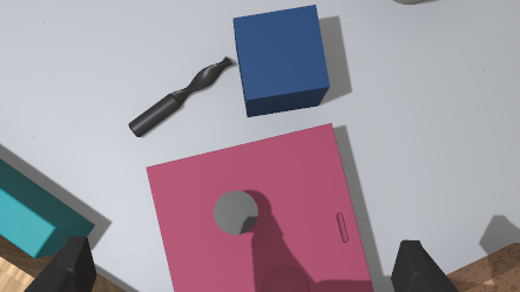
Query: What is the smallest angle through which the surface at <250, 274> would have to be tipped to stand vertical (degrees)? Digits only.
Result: 90
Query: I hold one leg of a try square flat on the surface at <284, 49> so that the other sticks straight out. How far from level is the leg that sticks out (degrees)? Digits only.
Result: 90
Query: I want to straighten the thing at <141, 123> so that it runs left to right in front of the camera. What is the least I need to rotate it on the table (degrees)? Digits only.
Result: 37
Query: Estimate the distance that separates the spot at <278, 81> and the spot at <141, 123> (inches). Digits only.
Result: 4.0
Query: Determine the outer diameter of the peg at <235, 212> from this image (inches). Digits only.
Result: 1.0
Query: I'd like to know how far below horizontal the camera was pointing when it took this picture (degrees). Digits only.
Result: 82
